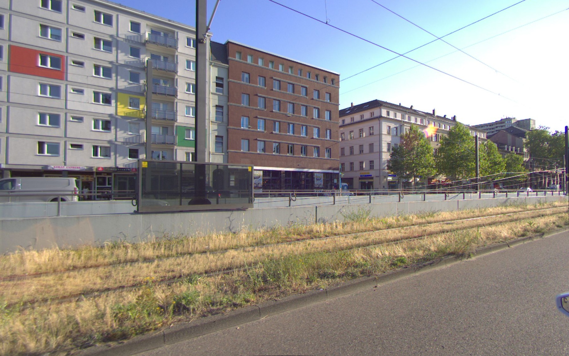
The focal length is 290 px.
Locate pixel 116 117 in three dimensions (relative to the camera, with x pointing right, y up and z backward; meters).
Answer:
(-18.84, 6.62, -32.38)

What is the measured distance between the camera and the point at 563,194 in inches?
1092

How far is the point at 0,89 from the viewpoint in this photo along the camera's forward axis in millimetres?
27194

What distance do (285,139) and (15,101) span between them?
3091 centimetres

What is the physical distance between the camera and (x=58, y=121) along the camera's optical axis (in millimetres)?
29591

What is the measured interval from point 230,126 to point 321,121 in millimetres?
16878

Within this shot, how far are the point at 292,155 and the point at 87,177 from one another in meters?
26.8

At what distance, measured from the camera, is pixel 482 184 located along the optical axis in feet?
230

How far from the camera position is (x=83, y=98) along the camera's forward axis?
30692mm

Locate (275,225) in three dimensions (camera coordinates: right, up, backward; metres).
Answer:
(-0.33, -1.35, -8.97)

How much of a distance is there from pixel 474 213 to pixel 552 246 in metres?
7.42

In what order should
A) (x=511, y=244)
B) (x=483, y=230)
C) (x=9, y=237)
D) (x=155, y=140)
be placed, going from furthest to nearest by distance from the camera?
(x=155, y=140) → (x=483, y=230) → (x=511, y=244) → (x=9, y=237)

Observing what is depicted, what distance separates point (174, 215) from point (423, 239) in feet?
20.0

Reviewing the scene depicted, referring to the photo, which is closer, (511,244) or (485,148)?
(511,244)

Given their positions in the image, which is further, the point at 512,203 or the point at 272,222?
the point at 512,203

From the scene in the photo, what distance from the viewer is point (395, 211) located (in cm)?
1268

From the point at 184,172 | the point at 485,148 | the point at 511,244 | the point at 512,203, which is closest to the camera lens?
the point at 511,244

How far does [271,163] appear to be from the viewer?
43321 millimetres

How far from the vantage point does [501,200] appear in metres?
18.0

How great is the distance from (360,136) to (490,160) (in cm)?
3139

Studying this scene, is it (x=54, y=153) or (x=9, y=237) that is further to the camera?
(x=54, y=153)

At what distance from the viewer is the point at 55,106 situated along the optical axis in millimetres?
29444

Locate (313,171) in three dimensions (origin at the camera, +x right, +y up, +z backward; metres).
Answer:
(4.34, 1.32, -48.02)
